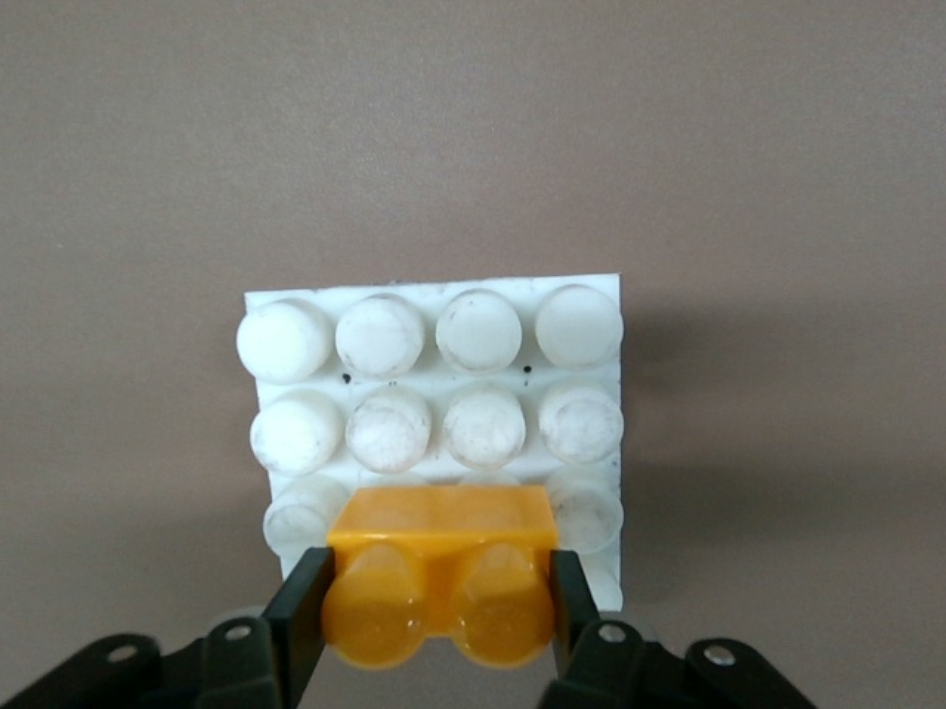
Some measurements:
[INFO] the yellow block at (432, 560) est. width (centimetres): 5.3
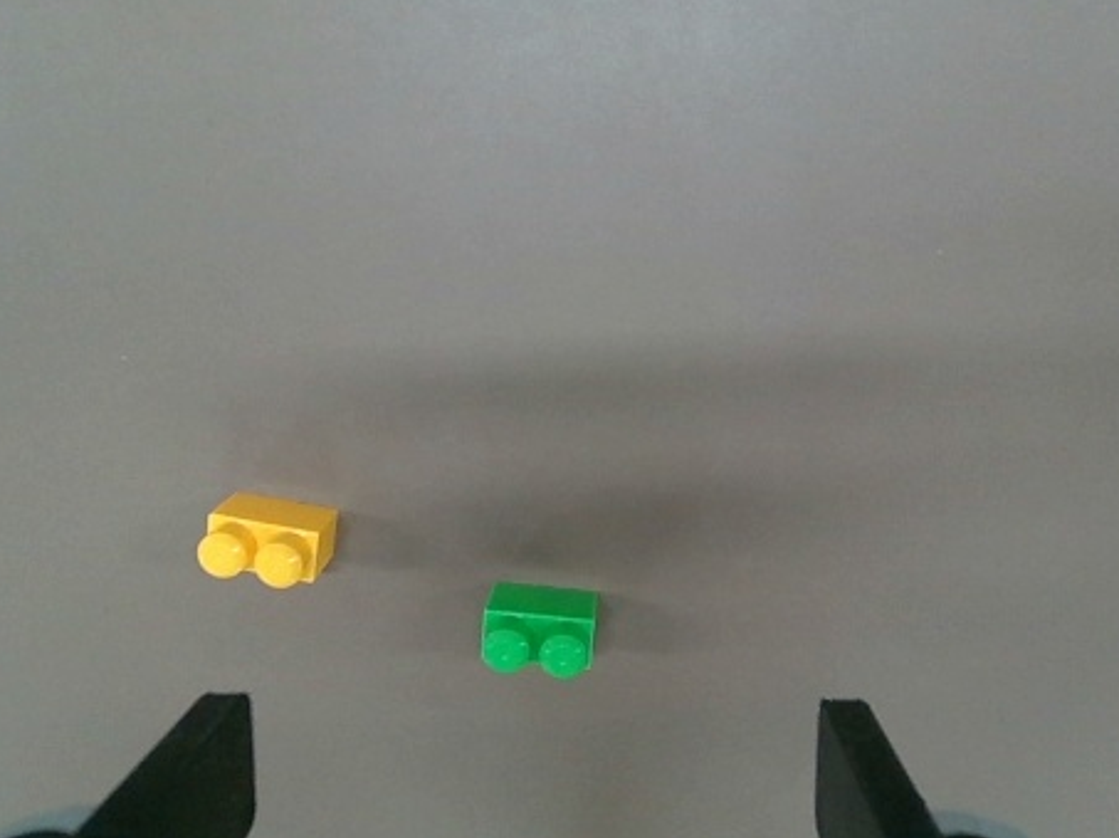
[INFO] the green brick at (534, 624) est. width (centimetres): 6.2
